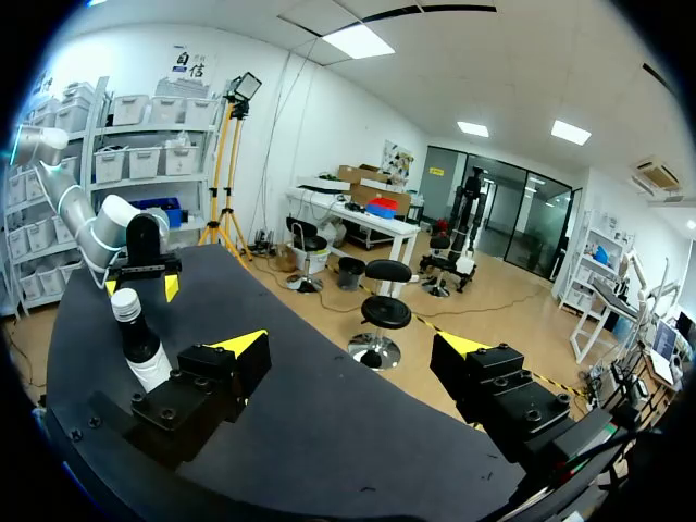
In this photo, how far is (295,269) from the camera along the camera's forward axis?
7.622ft

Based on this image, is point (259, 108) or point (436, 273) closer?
point (259, 108)

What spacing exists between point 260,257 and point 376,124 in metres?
2.698

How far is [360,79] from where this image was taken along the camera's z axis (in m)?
2.453

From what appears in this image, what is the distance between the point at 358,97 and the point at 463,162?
9.074 ft

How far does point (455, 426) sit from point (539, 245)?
194.26 inches

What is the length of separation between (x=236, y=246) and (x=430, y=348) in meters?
2.210

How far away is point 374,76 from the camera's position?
2282mm

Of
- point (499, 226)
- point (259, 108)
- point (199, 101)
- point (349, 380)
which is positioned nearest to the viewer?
point (349, 380)

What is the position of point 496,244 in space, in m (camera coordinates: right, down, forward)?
(3.000, -0.360, 4.176)

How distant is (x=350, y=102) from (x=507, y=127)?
2448 mm

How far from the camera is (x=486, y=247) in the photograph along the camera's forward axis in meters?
4.320

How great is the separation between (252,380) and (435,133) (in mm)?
5248

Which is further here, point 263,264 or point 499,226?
point 499,226

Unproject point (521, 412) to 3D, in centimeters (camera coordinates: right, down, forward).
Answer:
(5.2, 4.7, 4.5)

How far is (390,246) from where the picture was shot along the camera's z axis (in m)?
3.621

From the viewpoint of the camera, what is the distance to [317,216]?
2594 millimetres

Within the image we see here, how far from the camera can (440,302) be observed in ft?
7.375

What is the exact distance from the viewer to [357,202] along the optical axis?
2737 millimetres

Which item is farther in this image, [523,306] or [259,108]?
[523,306]

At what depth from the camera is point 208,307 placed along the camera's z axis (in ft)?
1.520

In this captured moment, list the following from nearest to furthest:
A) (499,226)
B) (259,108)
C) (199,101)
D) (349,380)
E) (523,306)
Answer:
(349,380)
(199,101)
(259,108)
(523,306)
(499,226)

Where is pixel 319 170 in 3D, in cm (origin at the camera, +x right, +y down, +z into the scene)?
(-46.3, -119.4, 282.3)
